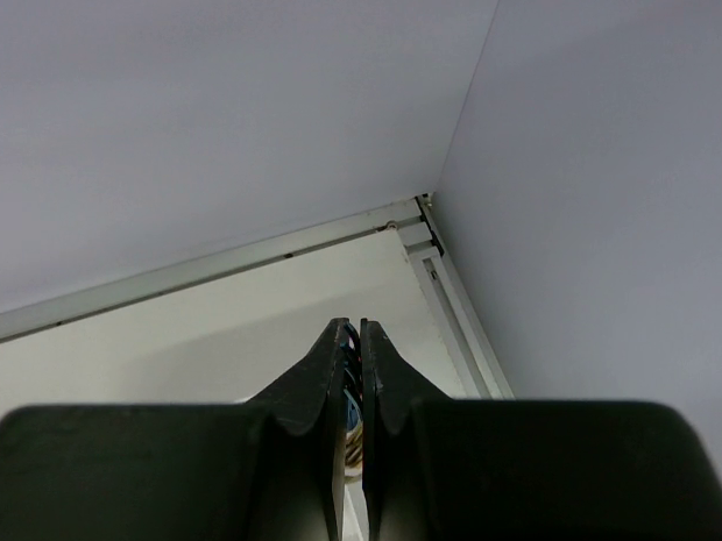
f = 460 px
* **proximity winner point <710, 229> vs point <474, 283>:** Point <710, 229>.
* **est. distance point <223, 348> to point <48, 257>:** 15.9 cm.
* **point-to-point distance point <241, 127>–point <710, 229>:** 27.4 cm.
* **distance from point <474, 283> to point <611, 273>:** 18.5 cm.
* **point <48, 257> distance to camera:** 36.6 cm.
* **camera-to-point <223, 348> distance:** 39.9 cm.
* **point <611, 273> distance from viewpoint:** 27.1 cm.
